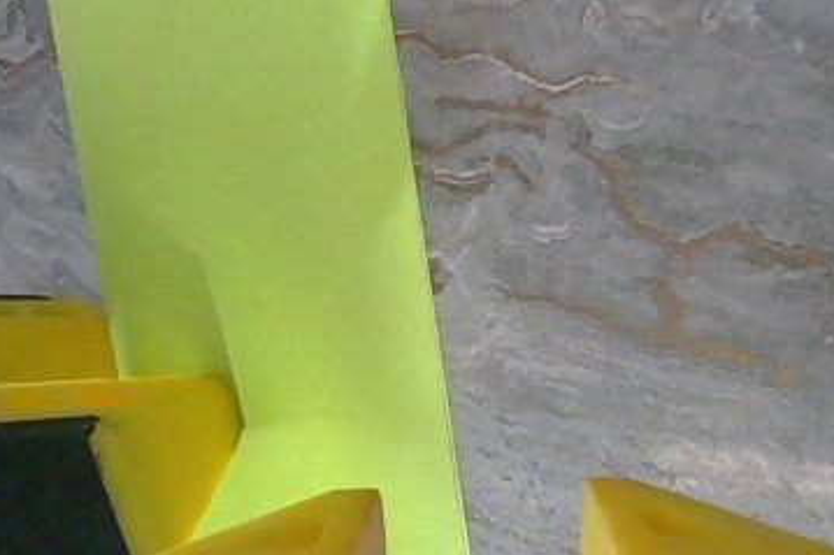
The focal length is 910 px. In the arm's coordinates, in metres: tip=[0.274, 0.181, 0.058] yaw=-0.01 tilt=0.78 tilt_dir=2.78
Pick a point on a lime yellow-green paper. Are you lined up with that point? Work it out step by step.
Lime yellow-green paper: pixel (231, 80)
Spot straight below the gripper: (702, 391)
Gap right in the image ≈ -0.102 m
Gap up in the image ≈ 0.039 m
Image right, in the arm's axes = (cos(yaw), sin(yaw)) = (cos(-0.01), sin(-0.01)) = (1.000, -0.010)
Image up, in the arm's axes = (-sin(yaw), cos(yaw)) = (0.010, 1.000)
Move = gap right · image right + gap up · image up = -0.102 · (1.000, -0.010) + 0.039 · (0.010, 1.000) = (-0.102, 0.040) m
New position = tip + move = (0.274, 0.181) + (-0.102, 0.040) = (0.172, 0.221) m
Distance to move = √((-0.102)² + 0.040²) = 0.110 m
Lined up (within 0.02 m)? 0.110 ≥ 0.02, so no
